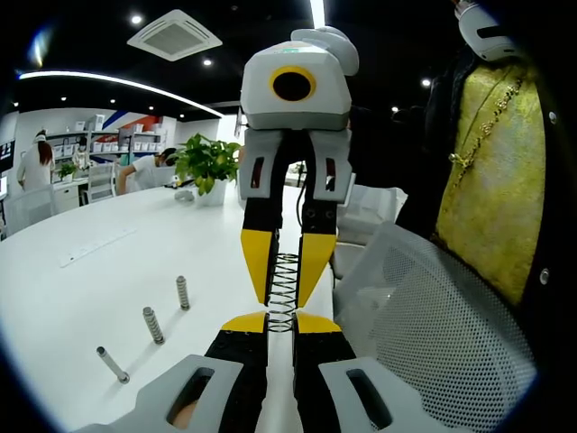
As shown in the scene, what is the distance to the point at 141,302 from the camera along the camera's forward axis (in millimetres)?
225

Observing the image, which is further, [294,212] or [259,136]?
[294,212]

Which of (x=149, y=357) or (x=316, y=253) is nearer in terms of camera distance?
(x=316, y=253)

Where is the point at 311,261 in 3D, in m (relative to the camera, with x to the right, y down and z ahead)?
(0.016, 0.021, 0.109)

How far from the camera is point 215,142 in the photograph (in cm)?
72.7

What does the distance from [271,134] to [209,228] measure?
0.503 m

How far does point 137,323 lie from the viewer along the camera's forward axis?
18.4 cm

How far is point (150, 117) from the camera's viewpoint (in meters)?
4.145

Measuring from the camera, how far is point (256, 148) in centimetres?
13.5

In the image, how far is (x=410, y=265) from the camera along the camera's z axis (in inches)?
8.66

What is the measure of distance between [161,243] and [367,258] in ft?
1.582

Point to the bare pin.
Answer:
(113, 363)

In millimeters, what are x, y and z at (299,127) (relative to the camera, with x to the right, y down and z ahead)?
(12, -75, 133)

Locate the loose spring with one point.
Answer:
(281,284)

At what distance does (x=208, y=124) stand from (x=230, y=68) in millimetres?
2949

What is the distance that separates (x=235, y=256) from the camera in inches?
16.98

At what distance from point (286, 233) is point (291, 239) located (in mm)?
53

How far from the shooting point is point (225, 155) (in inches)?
28.80

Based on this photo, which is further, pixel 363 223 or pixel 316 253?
pixel 363 223

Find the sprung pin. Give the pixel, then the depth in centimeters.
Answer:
(154, 326), 16.3 centimeters

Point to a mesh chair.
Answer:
(424,316)
